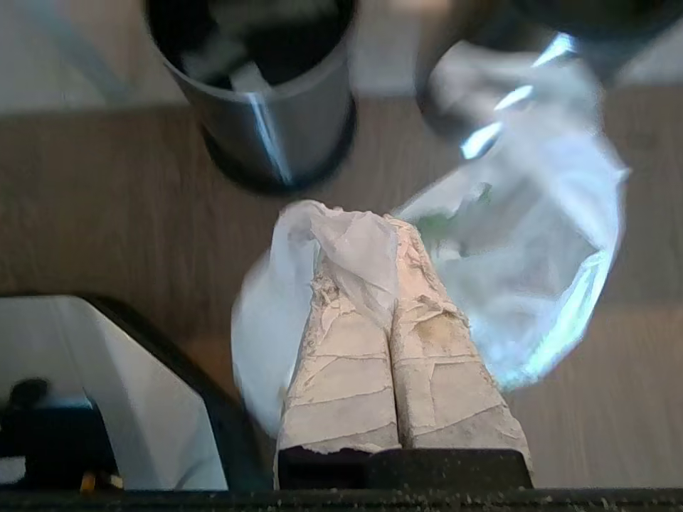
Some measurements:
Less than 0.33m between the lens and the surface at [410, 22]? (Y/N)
N
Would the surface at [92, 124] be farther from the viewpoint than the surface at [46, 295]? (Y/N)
Y
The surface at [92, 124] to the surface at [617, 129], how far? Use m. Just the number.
0.829
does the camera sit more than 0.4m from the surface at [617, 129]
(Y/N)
Y
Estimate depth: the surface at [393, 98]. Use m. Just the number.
0.728
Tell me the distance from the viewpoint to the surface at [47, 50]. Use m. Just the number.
0.706
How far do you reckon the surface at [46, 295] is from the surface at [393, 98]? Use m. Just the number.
0.549
